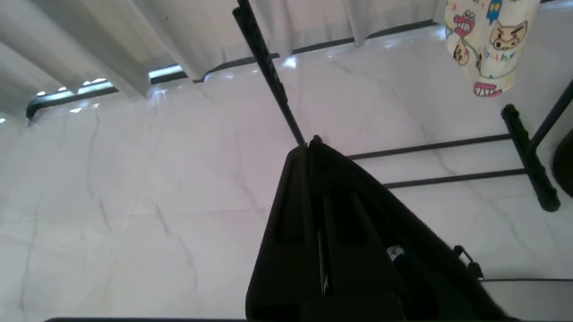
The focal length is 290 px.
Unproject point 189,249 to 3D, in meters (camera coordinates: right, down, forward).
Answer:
(-0.379, 0.342, 1.139)

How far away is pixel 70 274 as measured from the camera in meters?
1.240

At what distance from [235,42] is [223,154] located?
62.9 cm

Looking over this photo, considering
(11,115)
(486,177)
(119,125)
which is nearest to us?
(486,177)

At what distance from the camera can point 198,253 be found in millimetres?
1119

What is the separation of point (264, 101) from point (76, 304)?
1.183 metres

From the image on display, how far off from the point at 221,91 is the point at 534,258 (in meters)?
1.443

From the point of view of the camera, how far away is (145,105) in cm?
168.2

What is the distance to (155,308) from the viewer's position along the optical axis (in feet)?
3.456

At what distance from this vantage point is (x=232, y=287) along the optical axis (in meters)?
1.017

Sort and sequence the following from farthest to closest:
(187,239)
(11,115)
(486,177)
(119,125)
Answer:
1. (11,115)
2. (119,125)
3. (187,239)
4. (486,177)

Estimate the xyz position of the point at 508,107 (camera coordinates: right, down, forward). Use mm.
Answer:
(798, -197, 1026)

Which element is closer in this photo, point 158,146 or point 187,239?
point 187,239

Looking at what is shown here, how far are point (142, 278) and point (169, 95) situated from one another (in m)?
1.006

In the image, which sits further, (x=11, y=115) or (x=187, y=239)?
(x=11, y=115)

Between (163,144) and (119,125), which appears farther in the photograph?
(119,125)

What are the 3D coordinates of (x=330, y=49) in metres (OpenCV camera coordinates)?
(0.232, -0.579, 1.479)

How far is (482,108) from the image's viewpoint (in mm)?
1082

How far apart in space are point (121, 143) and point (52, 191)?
44.4 centimetres

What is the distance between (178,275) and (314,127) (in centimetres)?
80.8

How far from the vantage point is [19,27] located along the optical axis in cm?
153.7

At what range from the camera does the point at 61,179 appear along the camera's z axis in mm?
1564

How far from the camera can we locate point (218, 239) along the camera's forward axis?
1.125m
